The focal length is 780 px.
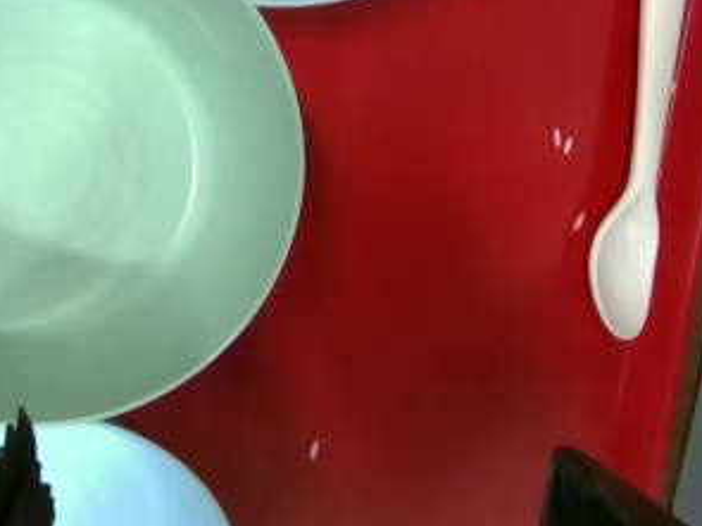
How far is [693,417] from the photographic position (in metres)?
0.34

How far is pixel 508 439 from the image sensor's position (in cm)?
29.5

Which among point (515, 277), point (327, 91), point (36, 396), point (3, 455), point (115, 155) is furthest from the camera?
point (515, 277)

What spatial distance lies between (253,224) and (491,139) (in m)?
0.10

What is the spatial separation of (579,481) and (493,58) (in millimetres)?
200

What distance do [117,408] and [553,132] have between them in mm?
180

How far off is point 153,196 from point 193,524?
90 mm

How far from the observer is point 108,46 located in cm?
19.9

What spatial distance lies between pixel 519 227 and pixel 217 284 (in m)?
0.12

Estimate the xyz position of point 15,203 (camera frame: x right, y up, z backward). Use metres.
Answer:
(-0.091, 0.016, -0.203)

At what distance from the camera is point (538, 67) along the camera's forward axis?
271mm

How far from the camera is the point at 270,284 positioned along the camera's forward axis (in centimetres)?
18.9

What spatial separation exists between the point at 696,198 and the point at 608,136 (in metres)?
0.04

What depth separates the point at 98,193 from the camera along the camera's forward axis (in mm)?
209

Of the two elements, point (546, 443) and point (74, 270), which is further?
point (546, 443)

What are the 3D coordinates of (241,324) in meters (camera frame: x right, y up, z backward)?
(-0.027, -0.015, -0.188)

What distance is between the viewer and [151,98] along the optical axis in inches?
8.11

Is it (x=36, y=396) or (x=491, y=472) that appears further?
(x=491, y=472)

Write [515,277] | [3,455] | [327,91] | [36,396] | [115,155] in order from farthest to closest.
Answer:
1. [515,277]
2. [327,91]
3. [115,155]
4. [36,396]
5. [3,455]

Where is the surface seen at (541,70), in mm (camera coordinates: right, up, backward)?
(66, 68, -271)

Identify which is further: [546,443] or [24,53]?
[546,443]

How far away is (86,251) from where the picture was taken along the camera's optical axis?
211 millimetres

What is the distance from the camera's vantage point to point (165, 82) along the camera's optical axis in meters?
0.20
